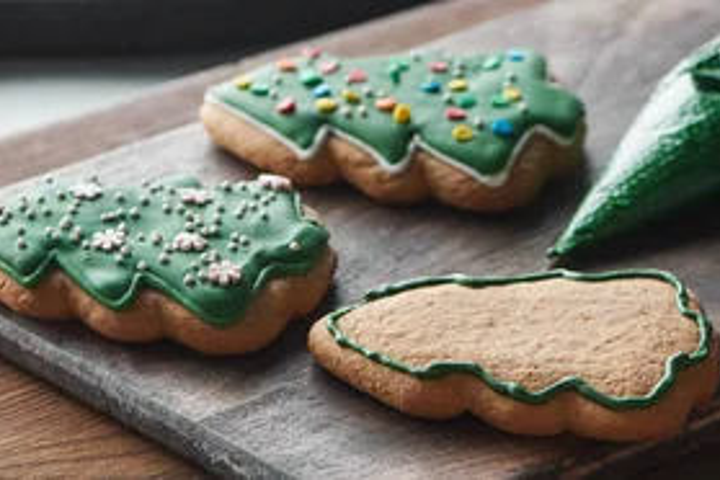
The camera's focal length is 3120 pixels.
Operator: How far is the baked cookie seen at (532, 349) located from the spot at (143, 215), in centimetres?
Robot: 11.2 cm
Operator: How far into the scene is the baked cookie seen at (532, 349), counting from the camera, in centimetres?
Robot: 69.4 cm
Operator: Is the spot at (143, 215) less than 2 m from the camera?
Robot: Yes
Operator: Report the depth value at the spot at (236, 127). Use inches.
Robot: 31.9 in
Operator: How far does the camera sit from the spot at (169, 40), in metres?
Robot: 0.946 m
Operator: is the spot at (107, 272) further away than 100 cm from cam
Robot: No
